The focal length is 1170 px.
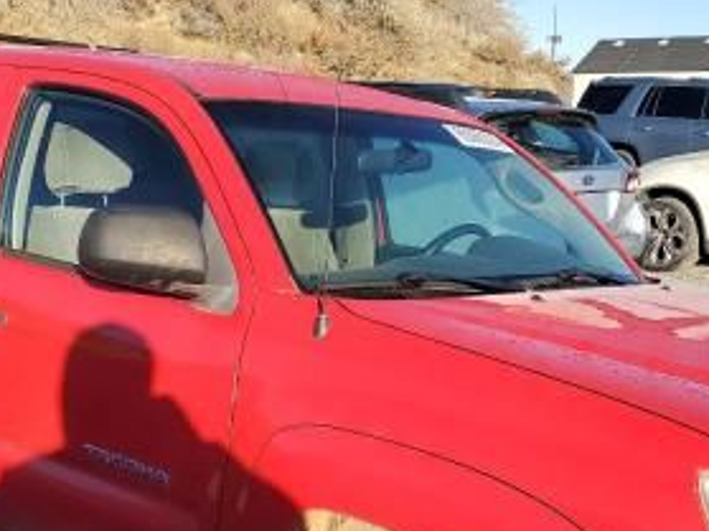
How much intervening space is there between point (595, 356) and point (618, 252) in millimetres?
1370

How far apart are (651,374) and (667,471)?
32cm

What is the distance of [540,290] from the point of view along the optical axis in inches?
120

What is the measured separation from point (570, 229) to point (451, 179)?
1.38 ft

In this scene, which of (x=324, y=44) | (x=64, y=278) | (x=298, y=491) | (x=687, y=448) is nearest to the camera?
(x=687, y=448)

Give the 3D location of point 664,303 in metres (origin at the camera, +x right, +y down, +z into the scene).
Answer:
(0.81, 0.10, 3.10)

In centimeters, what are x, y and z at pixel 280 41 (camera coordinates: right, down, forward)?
(-200, -595, 3244)

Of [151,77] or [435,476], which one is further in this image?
[151,77]

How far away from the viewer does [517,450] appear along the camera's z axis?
2.15 meters

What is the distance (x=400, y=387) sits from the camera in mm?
2353

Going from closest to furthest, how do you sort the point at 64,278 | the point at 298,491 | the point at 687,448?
the point at 687,448 < the point at 298,491 < the point at 64,278

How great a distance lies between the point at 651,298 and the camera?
10.4ft

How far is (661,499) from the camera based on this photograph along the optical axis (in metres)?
2.00

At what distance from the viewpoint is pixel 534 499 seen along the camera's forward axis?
2.09m

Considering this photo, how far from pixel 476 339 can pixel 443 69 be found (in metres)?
33.1

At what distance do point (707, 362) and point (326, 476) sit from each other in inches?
32.7

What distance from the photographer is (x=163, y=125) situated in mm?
3039

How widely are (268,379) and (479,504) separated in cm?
61

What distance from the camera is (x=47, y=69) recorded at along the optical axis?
11.0 feet

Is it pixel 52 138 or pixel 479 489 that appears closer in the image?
pixel 479 489

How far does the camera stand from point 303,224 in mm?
2916

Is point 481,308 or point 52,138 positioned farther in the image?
point 52,138

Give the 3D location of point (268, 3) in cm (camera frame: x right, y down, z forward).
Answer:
(-239, -713, 3330)
